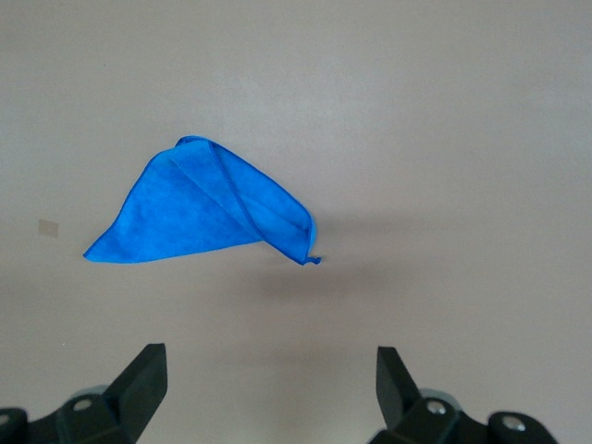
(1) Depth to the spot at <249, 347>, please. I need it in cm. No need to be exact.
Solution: Depth: 58 centimeters.
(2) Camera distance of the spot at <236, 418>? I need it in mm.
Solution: 606 millimeters or so.
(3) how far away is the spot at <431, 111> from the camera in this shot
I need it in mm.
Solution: Roughly 520 millimeters.
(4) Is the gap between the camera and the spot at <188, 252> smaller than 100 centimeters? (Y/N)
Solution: Y.
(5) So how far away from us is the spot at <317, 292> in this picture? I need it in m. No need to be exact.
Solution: Roughly 0.57 meters from the viewpoint.
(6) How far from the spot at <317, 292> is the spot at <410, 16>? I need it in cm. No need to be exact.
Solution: They're about 43 centimeters apart.
